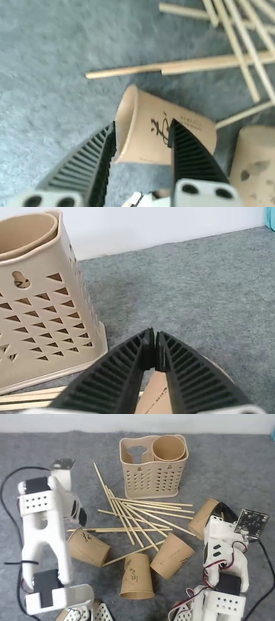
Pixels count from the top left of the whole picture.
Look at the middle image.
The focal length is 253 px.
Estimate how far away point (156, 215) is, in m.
0.47
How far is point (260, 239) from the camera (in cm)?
47.9
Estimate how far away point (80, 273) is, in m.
0.27
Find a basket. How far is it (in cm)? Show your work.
Pixel: (37, 321)
Edge pixels: (9, 217), (50, 379)
Size in pixels = sqrt((50 - 9)**2 + (379 - 217)**2) = 167 px
Actual size ~ 17.9 cm
Depth = focal length * actual size / size in pixels = 253 * 17.9 / 167 = 27.1 cm
